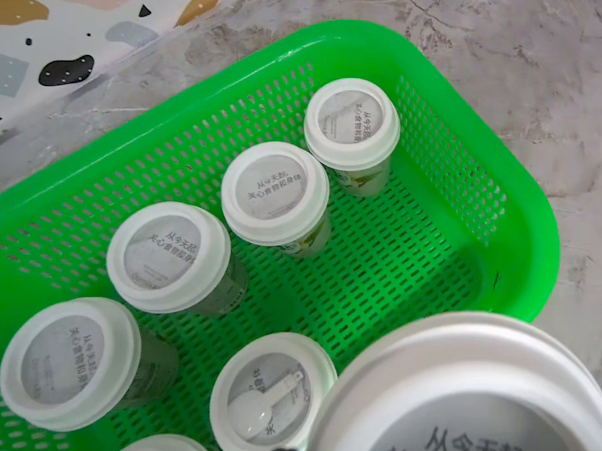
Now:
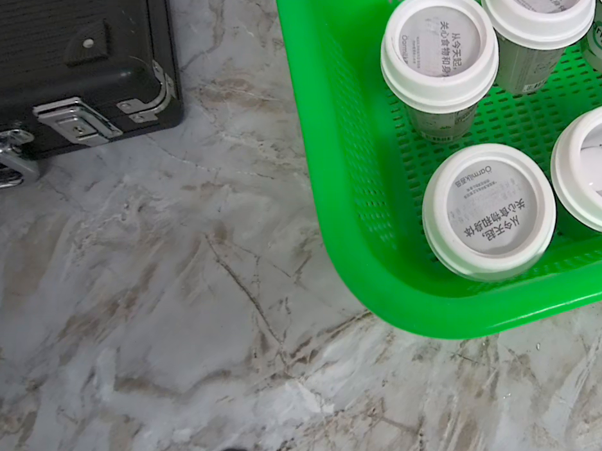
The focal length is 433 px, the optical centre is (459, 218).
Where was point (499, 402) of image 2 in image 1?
out of view
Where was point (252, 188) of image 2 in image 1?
out of view
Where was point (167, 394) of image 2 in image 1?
out of view
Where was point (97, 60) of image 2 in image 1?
out of view
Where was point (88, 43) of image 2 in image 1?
out of view
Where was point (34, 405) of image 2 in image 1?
out of view
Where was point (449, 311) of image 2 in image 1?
out of view
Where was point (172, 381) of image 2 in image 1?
out of view
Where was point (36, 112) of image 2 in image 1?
out of view
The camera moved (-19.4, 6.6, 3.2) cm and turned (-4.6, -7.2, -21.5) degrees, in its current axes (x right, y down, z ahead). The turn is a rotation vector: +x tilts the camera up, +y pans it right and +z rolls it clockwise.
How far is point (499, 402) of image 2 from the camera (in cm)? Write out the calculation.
In image 1: out of view, so can't triangulate
Depth by eye ≈ 27.5 cm
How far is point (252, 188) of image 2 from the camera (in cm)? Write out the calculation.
In image 1: out of view, so can't triangulate
Depth by eye ≈ 30.6 cm
